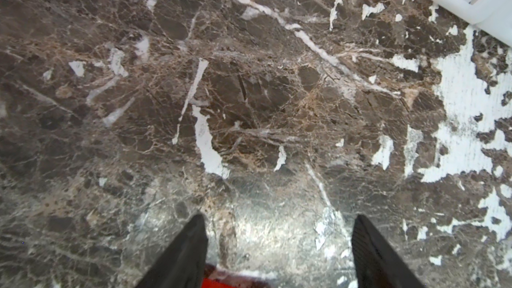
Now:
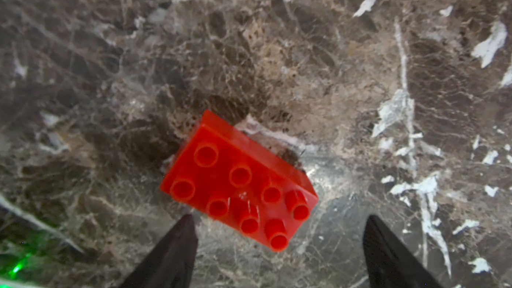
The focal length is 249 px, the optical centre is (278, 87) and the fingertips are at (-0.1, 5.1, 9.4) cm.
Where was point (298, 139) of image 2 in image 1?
[259, 271]
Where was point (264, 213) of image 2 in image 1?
out of view
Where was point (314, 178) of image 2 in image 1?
out of view
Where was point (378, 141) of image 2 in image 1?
[322, 252]
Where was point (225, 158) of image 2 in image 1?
out of view
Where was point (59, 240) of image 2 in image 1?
out of view
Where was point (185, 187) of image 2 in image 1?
out of view
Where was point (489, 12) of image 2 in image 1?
[372, 132]
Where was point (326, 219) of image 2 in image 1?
out of view
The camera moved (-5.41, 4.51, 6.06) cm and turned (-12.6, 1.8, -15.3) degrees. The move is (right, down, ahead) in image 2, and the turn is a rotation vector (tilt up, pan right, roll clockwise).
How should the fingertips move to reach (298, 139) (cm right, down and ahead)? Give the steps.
Same point in image 1: (259, 271)
Lens distortion: small
With the camera's turn undone = (259, 271) rotated by (12.6, -1.8, 15.3) degrees = (218, 188)
Parallax in x = 218 - 298 = -80 px
Pixels from centre = 218 - 278 = -60 px
Depth = (focal length * move right - pixels from centre * move ahead) / parallax = (249 * (-5.41) - (-60) * 6.06) / (-80) = (-1347.09 - (-363.6)) / (-80) = -983.49 / (-80) = 12.3 cm
Right of the camera ≈ 1.0 cm
Down from the camera ≈ 2.4 cm
From the fingertips = (right, down, depth) - fingertips = (1.0, 2.4, 12.3) - (-0.1, 5.1, 9.4) = (1.1, -2.7, 2.9) cm
Between the fingers? no
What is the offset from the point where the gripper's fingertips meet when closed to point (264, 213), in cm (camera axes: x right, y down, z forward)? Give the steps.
Same point in image 1: out of view, so can't triangulate
Estimated depth ≈ 11.1 cm
Right of the camera ≈ -0.6 cm
Down from the camera ≈ 5.3 cm
From the fingertips = (right, down, depth) - fingertips = (-0.6, 5.3, 11.1) - (-0.1, 5.1, 9.4) = (-0.5, 0.2, 1.7) cm
Between the fingers? maybe
